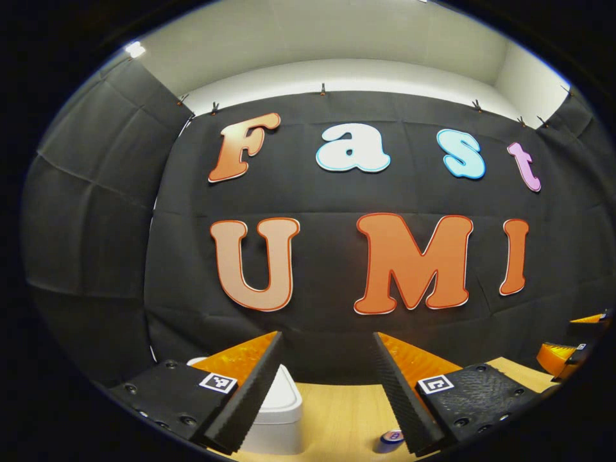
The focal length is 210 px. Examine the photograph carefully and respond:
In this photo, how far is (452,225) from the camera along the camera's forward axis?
51.8cm

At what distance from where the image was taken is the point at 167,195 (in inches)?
29.21

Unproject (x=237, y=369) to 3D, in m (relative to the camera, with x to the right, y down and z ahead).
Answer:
(-0.042, 0.088, 0.087)

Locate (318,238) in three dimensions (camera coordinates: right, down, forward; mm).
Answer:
(32, 25, 620)

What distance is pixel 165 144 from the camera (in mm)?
766

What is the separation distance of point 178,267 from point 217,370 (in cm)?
75.2

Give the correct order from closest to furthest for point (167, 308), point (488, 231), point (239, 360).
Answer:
point (239, 360) < point (488, 231) < point (167, 308)

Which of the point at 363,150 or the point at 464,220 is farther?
the point at 363,150

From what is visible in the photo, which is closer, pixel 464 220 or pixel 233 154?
pixel 464 220

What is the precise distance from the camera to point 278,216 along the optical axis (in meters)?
0.664

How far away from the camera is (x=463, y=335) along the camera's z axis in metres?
0.455

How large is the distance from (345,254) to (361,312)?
0.682 ft

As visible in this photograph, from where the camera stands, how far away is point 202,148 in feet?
2.760

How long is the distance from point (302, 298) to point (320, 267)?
0.409 feet

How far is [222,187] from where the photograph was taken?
75.2 cm

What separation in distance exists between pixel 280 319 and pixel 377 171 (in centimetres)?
64.7

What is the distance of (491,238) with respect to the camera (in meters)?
0.468
